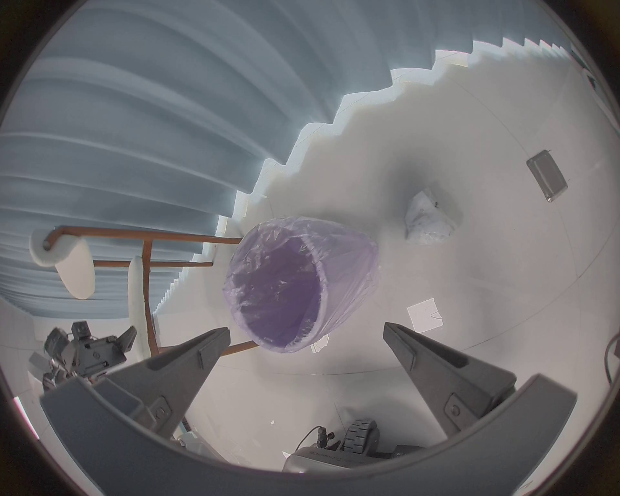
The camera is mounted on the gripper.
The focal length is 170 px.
- range to pixel (437, 234): 0.280 metres
- range to pixel (456, 240): 0.304 metres
- range to pixel (273, 112): 0.435 metres
- range to pixel (204, 217): 0.754 metres
- range to pixel (172, 177): 0.486 metres
- range to pixel (280, 107): 0.436 metres
- depth at pixel (266, 382): 0.595 metres
- d(pixel (456, 240), pixel (280, 107)): 0.625 metres
